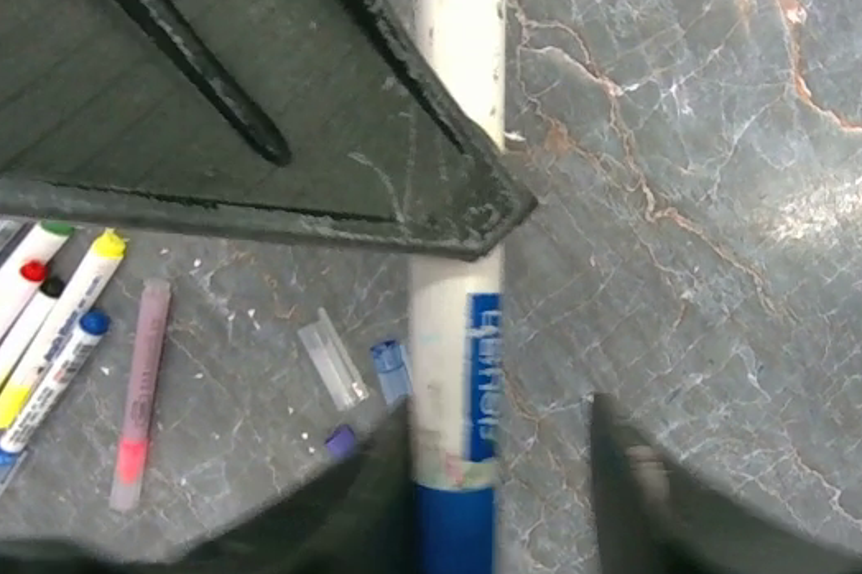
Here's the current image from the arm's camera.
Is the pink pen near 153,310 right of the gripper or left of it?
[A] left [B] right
[A]
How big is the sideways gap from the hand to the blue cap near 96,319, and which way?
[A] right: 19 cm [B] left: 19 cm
[B]
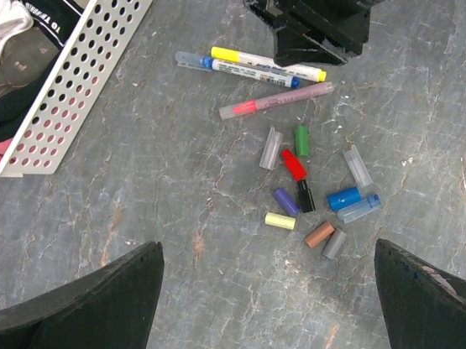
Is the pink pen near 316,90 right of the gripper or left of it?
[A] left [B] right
[B]
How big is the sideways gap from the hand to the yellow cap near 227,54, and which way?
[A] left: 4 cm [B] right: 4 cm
[A]
